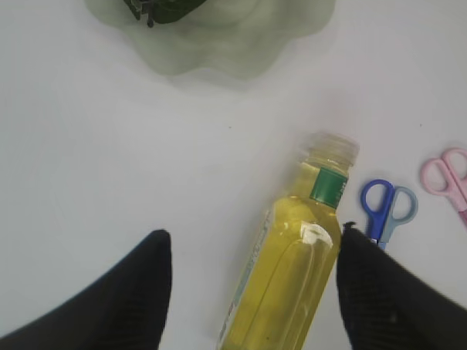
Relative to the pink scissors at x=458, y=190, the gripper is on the left.
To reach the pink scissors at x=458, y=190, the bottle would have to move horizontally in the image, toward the right.
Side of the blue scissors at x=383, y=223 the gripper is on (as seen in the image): left
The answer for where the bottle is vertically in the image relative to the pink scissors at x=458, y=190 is down.
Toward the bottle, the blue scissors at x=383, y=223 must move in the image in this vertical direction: down.
